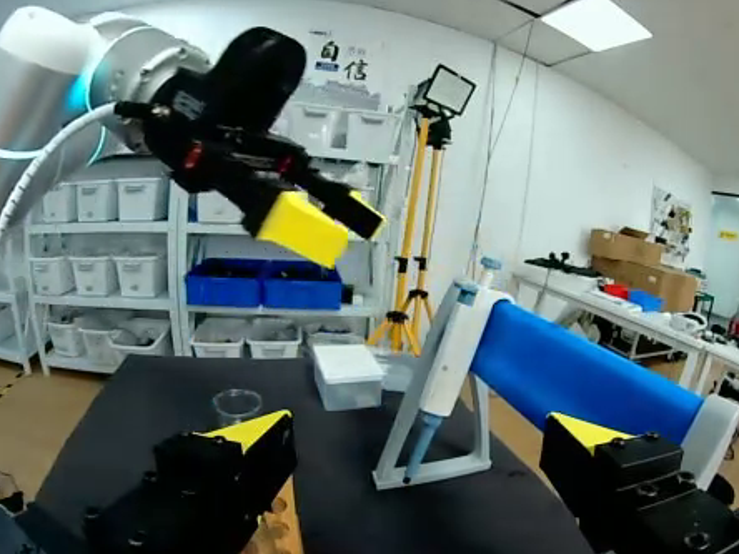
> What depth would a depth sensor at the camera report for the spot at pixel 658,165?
2.97 metres
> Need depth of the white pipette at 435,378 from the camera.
0.29 metres
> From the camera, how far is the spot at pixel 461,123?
2.40 metres
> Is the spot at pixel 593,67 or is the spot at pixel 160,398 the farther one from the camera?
the spot at pixel 593,67
